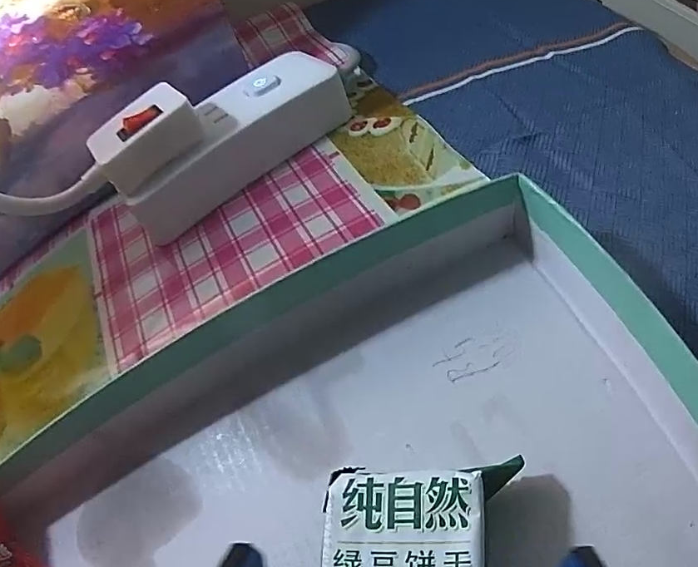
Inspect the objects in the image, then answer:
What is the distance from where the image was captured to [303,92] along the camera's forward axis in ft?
0.748

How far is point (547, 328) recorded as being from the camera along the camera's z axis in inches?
6.44

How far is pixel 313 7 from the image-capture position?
13.99 inches

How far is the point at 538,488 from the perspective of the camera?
0.438 feet

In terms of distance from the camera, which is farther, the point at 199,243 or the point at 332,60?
the point at 332,60

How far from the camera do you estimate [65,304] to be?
229mm

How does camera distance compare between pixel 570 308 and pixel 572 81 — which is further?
pixel 572 81

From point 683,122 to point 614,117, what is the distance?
0.040m

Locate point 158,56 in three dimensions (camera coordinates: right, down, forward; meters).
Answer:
(-0.101, -0.126, 0.241)

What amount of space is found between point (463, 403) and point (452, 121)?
0.145m

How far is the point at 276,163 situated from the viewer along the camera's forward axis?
24.2cm

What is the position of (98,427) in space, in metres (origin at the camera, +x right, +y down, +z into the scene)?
(-0.089, 0.045, 0.159)

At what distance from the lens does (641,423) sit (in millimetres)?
137

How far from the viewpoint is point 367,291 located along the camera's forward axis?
0.572ft

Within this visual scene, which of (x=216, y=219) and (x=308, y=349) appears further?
(x=216, y=219)

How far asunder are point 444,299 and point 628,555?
10.5cm

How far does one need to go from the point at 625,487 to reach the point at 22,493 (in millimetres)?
215
